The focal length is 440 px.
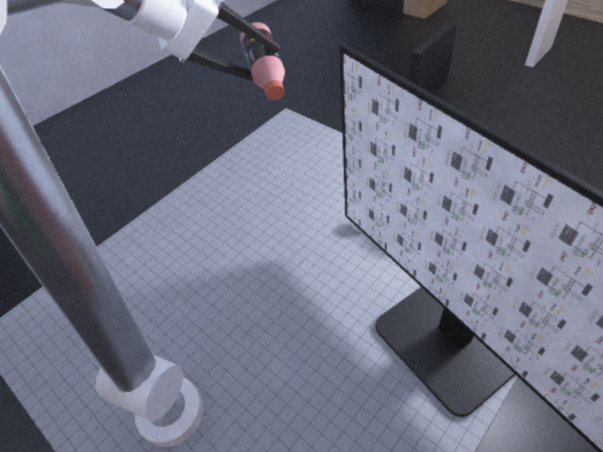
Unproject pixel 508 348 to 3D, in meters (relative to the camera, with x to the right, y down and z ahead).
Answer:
(0.294, 0.173, 0.616)

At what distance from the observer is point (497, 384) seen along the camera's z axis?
2.341 ft

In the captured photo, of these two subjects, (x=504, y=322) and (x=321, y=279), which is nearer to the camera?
(x=504, y=322)

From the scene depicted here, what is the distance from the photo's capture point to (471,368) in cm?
73.5

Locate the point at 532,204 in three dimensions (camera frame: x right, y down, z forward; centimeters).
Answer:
(24.1, -2.2, 45.3)

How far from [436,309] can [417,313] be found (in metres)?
0.04

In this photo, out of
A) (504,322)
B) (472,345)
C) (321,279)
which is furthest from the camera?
(321,279)

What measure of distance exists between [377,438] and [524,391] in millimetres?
833

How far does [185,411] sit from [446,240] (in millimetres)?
492

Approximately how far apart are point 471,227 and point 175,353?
573mm

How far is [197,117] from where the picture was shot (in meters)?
2.39

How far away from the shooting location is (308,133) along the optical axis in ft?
3.98

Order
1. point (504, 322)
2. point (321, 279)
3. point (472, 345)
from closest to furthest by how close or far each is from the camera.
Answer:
point (504, 322) < point (472, 345) < point (321, 279)

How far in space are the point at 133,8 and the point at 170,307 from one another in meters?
0.55

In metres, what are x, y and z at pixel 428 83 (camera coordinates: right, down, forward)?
(0.645, -0.721, 2.229)

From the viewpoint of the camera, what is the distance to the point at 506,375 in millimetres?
721

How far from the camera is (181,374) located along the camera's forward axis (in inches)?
25.60

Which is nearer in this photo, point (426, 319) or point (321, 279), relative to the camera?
point (426, 319)

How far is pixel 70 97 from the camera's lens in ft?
8.39

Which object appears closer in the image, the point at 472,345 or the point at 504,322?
the point at 504,322

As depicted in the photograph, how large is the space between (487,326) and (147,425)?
55.1 cm

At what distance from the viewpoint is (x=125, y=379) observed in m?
0.57

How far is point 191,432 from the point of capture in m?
0.71
